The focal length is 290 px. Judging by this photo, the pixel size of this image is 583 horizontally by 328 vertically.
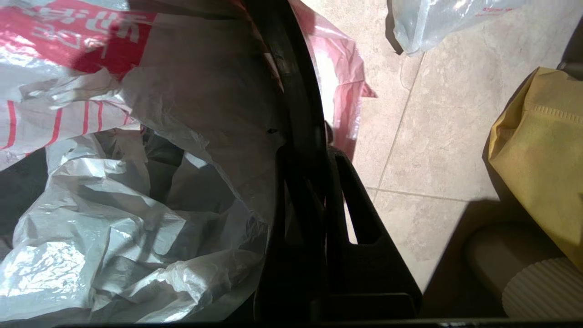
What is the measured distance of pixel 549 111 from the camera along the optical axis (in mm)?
375

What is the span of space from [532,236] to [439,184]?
0.17 metres

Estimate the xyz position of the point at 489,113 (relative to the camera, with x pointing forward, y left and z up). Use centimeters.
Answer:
(43.7, -29.4, 7.7)

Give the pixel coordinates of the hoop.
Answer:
(292, 91)

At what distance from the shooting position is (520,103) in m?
0.43

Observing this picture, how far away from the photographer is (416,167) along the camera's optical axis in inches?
17.94

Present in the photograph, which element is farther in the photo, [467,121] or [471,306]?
[471,306]

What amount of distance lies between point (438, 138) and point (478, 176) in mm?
113

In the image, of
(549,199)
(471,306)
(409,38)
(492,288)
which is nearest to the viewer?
(409,38)

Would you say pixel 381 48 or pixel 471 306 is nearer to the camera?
pixel 381 48

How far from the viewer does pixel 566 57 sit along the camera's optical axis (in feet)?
1.37

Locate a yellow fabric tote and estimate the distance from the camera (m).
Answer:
[542,151], 0.387 m

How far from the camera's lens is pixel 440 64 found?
395 mm

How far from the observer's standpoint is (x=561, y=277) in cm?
40.6

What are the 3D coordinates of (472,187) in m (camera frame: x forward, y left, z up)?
(0.487, -0.299, -0.038)

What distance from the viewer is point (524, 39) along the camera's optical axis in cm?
39.8

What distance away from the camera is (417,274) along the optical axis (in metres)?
0.55

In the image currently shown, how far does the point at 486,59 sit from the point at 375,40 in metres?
0.17

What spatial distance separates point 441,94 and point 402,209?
7.39 inches
